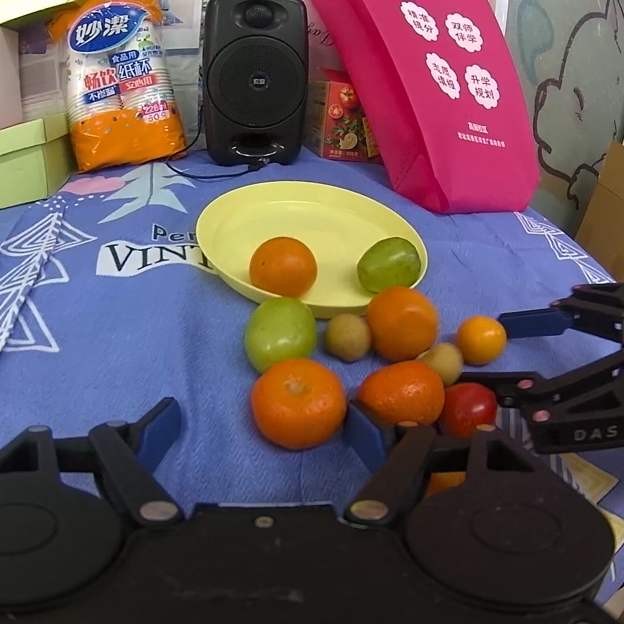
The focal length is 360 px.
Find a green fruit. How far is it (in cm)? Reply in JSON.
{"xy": [389, 264], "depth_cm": 22.7}
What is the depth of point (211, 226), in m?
0.275
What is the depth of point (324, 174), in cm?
40.6
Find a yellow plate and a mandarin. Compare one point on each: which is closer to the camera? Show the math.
Yellow plate: at (298, 213), depth ≈ 32.8 cm
Mandarin: at (298, 403), depth ≈ 13.9 cm
Comparison: 13.9 < 32.8
Closer to the camera: mandarin
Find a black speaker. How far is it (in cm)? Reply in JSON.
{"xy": [255, 82], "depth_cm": 35.2}
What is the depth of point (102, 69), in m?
0.326
